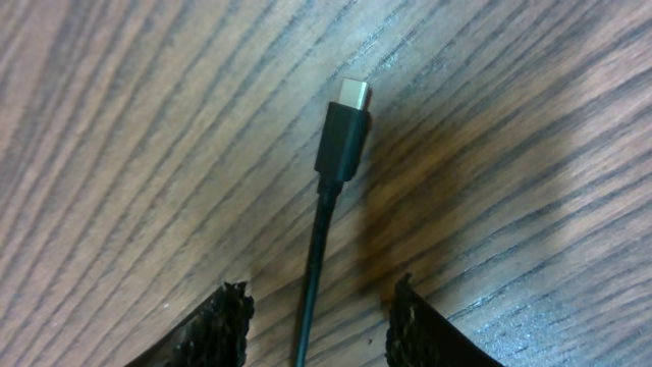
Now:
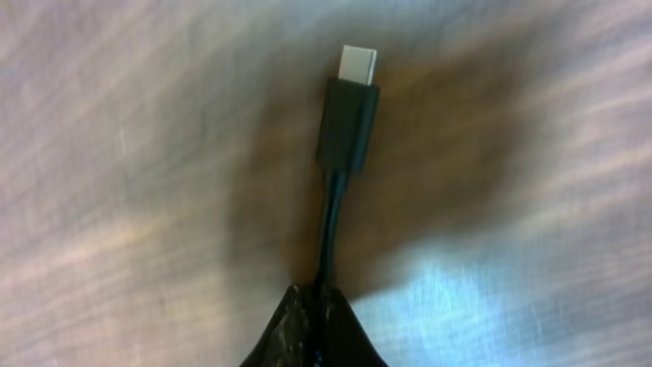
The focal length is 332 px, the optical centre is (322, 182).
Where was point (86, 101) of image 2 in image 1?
[140, 281]
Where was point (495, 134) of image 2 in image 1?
[433, 247]
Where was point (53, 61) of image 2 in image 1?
[116, 259]
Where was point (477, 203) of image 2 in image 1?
[440, 302]
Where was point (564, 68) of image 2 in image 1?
[465, 192]
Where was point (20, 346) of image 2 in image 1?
out of view
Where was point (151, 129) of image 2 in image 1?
[186, 293]
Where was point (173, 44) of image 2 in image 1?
[191, 233]
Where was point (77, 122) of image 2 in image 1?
[136, 297]
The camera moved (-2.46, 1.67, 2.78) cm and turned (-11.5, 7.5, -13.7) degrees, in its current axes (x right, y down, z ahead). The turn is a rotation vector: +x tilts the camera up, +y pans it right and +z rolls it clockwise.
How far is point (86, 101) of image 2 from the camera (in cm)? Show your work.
In image 1: (140, 281)
Lens distortion: small
With the camera's turn undone = (140, 281) rotated by (11.5, -7.5, 13.7) degrees = (73, 164)
Parallax in y = 164 - 101 = 63 px
Pixels from centre = 164 - 182 = -18 px
Depth = (focal length * move down - pixels from centre * move ahead) / parallax = (332 * 1.67 - (-18) * 2.78) / 63 = (554.44 - (-50.04)) / 63 = 604.48 / 63 = 9.6 cm
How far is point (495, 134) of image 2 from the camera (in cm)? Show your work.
In image 1: (433, 247)
Lens distortion: small
With the camera's turn undone = (433, 247) rotated by (11.5, -7.5, 13.7) degrees = (375, 197)
Parallax in x = 375 - 495 = -120 px
Pixels from centre = 375 - 322 = 53 px
Depth = (focal length * move right - pixels from centre * move ahead) / parallax = (332 * (-2.46) - 53 * 2.78) / (-120) = (-816.72 - 147.34) / (-120) = -964.06 / (-120) = 8.0 cm
